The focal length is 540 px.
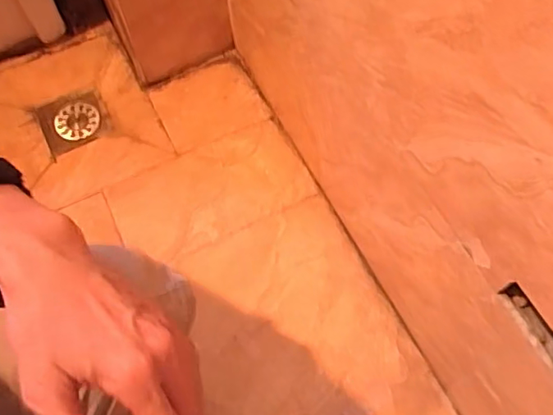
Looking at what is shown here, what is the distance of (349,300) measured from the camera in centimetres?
75.7

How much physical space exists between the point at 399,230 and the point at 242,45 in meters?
0.49

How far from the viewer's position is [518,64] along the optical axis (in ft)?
1.07

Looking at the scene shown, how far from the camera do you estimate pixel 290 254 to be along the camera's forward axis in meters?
0.79

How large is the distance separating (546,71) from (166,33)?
2.162ft

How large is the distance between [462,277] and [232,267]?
36.4 centimetres

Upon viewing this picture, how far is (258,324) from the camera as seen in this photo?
2.461 ft

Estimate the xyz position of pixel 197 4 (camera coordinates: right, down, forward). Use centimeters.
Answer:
(-12.0, -30.9, 82.3)

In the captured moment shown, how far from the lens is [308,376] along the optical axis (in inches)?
28.38

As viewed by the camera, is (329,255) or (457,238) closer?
(457,238)

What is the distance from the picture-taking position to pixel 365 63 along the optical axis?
0.51 meters

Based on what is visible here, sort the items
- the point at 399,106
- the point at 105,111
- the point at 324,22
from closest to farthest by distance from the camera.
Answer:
1. the point at 399,106
2. the point at 324,22
3. the point at 105,111

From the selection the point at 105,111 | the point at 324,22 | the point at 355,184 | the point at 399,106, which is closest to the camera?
the point at 399,106

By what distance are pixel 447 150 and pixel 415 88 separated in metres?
0.06

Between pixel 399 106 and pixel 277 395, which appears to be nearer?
pixel 399 106

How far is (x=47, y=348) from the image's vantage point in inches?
11.12

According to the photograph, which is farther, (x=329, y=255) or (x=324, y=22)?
(x=329, y=255)

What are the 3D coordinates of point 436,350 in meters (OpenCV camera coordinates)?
(0.203, 0.182, 0.689)

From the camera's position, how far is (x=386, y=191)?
0.60 m

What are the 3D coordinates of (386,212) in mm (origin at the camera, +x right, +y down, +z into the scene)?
(127, 5, 623)

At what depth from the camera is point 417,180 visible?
0.52m

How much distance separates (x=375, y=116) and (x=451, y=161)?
12.6cm

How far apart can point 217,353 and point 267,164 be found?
11.96 inches
